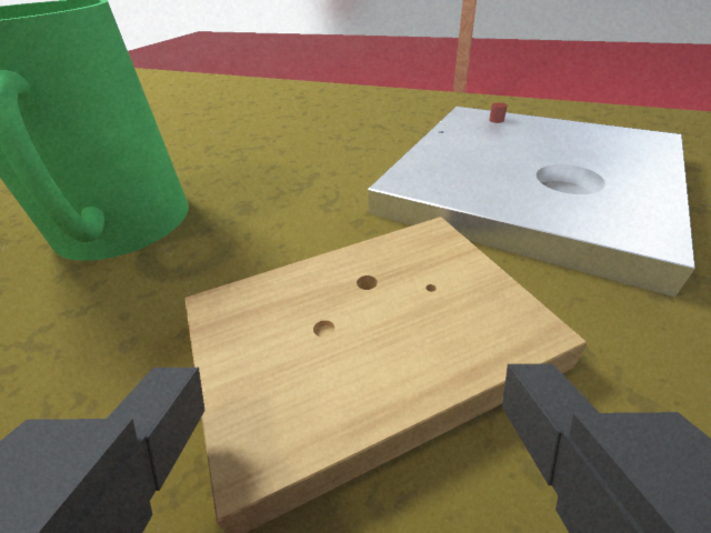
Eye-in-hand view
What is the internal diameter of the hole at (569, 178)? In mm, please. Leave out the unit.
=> 36
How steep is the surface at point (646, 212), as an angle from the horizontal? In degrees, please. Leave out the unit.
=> 0
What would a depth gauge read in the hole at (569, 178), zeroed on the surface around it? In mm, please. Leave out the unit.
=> 12
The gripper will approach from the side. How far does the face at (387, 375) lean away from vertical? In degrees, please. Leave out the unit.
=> 90
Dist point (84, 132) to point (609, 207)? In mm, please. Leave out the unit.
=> 260
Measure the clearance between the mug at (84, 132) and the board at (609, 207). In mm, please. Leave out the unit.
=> 118
